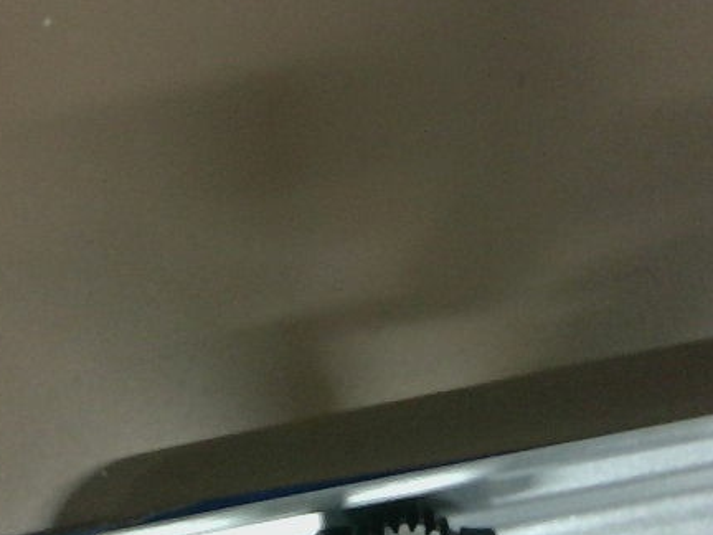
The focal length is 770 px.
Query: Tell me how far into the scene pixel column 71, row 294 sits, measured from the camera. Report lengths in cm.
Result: It's roughly 15.0 cm from the lens.
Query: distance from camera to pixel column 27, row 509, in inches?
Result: About 6.2 in from the camera.
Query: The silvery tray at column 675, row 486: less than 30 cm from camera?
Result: Yes
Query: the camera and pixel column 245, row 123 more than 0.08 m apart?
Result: Yes
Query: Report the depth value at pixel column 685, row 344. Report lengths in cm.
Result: It's 15.3 cm away.
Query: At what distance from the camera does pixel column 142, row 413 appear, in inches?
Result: It's about 6.1 in away.
